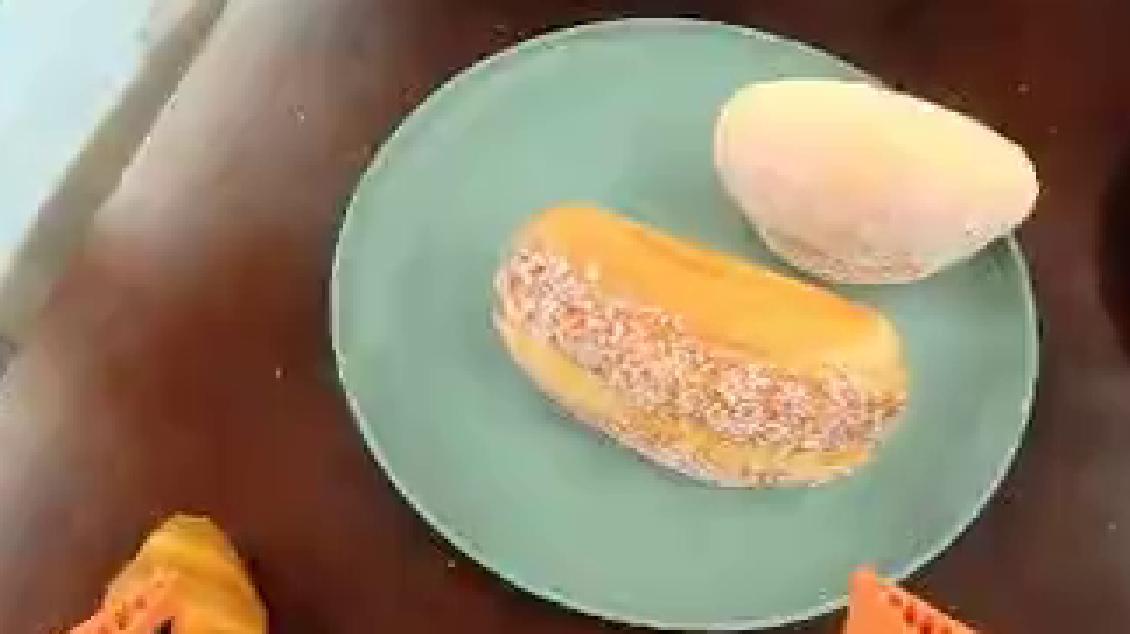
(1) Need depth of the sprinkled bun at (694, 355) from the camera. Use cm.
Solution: 25.0
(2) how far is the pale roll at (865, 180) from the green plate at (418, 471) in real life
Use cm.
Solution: 18.4
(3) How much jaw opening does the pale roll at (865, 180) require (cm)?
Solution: 6.8
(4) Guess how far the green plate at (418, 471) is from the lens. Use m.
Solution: 0.287
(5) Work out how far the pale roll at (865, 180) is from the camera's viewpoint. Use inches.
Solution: 11.3
